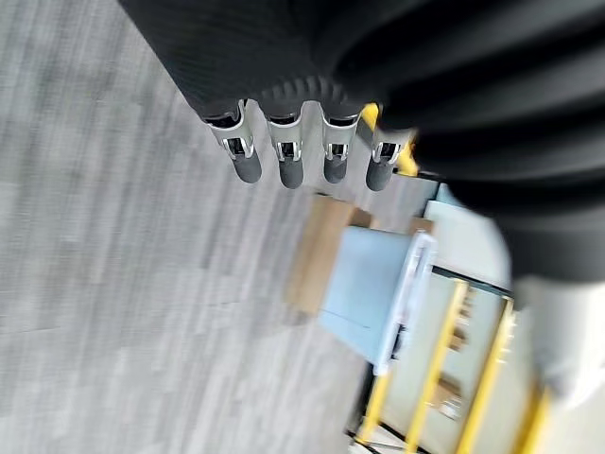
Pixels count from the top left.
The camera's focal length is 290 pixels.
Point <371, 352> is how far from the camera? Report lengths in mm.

940 millimetres from the camera.

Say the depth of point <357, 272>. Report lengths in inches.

The camera is 39.6 inches from point <357, 272>.

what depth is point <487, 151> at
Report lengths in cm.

Depth: 8.9 centimetres.

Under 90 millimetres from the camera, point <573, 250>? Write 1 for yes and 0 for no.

0

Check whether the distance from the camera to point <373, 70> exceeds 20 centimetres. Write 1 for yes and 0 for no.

0

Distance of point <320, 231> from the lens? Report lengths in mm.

Depth: 1059 millimetres.

